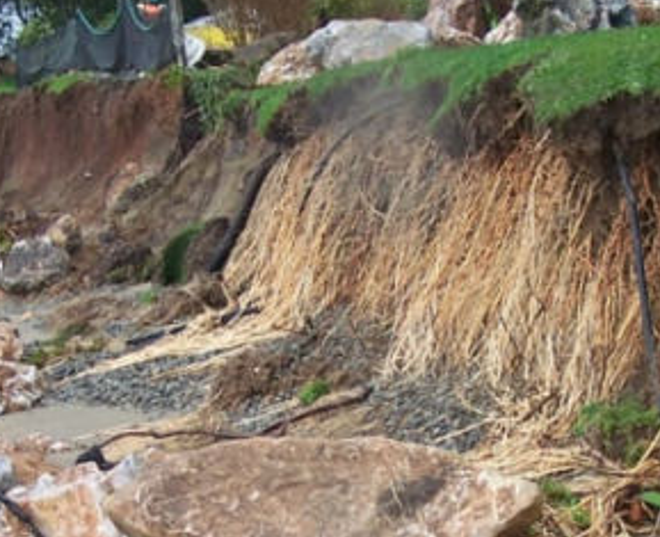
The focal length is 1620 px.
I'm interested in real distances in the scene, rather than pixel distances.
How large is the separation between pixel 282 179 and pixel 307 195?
2.70ft

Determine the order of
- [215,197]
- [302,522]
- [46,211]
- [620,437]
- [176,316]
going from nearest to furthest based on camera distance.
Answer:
1. [302,522]
2. [620,437]
3. [176,316]
4. [215,197]
5. [46,211]

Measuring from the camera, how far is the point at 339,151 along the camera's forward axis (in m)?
12.1

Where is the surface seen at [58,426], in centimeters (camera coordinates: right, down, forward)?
(-175, 101, 1039)

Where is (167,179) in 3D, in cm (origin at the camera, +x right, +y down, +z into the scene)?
(-180, -98, 1816)

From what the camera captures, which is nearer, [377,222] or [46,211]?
[377,222]

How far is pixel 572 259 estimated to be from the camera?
26.8 ft

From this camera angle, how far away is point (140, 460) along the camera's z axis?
7.02 m

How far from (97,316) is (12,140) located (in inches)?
528

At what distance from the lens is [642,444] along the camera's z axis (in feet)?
21.4

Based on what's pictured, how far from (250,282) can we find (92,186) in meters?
10.3

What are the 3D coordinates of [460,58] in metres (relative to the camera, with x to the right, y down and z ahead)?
(0.82, -1.31, 10.27)

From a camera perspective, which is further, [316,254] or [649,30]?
[316,254]

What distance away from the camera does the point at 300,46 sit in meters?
18.1

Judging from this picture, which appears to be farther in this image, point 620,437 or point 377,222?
point 377,222

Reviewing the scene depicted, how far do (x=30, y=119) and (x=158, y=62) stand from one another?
3.14 metres

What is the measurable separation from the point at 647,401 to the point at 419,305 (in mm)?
2605

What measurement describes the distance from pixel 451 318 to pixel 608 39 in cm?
174

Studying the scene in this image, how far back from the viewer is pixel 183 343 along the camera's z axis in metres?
12.0

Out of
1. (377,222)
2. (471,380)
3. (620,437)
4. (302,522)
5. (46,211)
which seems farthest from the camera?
(46,211)

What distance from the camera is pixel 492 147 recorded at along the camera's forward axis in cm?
950

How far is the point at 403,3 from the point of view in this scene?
2464 centimetres

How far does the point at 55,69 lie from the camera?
2794 cm
